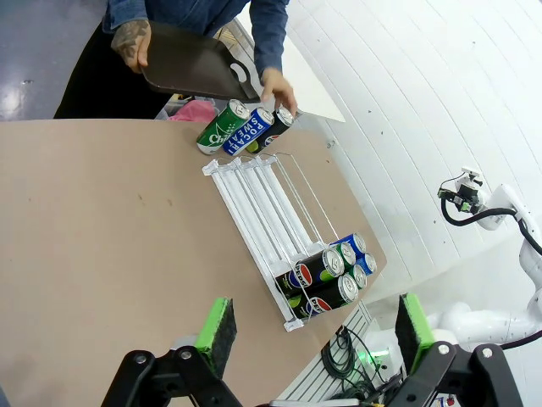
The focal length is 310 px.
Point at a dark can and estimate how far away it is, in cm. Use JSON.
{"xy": [283, 116], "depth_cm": 70.4}
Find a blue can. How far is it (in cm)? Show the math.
Pixel: (260, 120)
Edge pixels: (227, 153), (268, 112)
Size in the image = sqrt((268 - 227)^2 + (153 - 112)^2) = 58 px
Physical size: about 13.6 cm
Depth = focal length * physical size / size in the image = 310 * 13.6 / 58 = 72.7 cm
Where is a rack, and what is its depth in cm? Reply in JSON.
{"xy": [281, 235], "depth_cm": 70.5}
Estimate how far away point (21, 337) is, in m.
0.258
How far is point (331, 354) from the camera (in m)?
0.861
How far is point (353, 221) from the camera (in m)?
1.043
